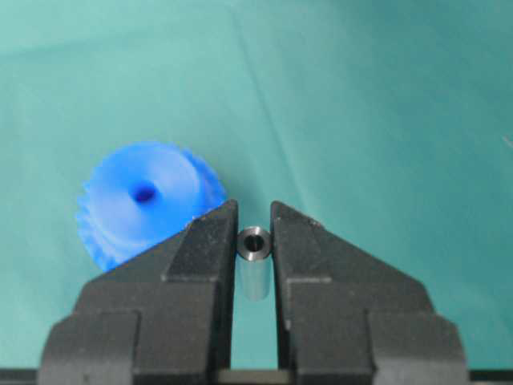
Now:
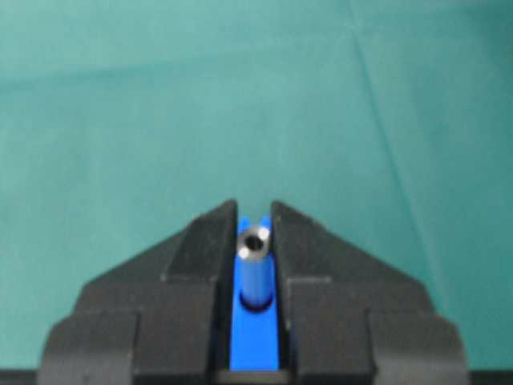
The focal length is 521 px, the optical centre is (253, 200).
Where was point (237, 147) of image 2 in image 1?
[139, 101]
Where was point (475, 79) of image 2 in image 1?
[329, 40]
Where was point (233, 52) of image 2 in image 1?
[135, 30]
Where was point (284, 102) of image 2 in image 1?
[176, 66]
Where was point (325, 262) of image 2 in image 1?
on the gripper
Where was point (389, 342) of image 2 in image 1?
on the gripper
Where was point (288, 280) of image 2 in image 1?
on the gripper
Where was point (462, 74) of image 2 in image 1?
[319, 37]
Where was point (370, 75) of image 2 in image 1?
[246, 42]
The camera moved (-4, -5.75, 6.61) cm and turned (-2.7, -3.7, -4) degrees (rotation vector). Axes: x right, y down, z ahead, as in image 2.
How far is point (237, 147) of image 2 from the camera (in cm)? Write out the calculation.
In image 1: (139, 101)
Lens distortion: small
With the camera's turn undone = (139, 101) rotated by (2.7, 3.7, 4) degrees = (181, 70)
Parallax in y = 70 − 147 = -77 px
Pixels from centre = 70 − 200 = -130 px
Depth = (focal length × move down − pixels from centre × move ahead) / parallax = (521 × (-5.75) − (-130) × 6.61) / (-77) = (-2995.75 − (-859.3)) / (-77) = -2136.45 / (-77) = 27.7 cm
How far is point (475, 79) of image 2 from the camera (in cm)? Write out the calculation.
In image 1: (329, 40)
Lens distortion: small
With the camera's turn undone = (329, 40) rotated by (2.7, 3.7, 4) degrees = (377, 18)
Parallax in x = 377 − 475 = -98 px
Pixels from centre = 377 − 253 = 124 px
Depth = (focal length × move right − pixels from centre × move ahead) / parallax = (521 × (-4) − 124 × 6.61) / (-98) = (-2084 − 819.64) / (-98) = -2903.64 / (-98) = 29.6 cm
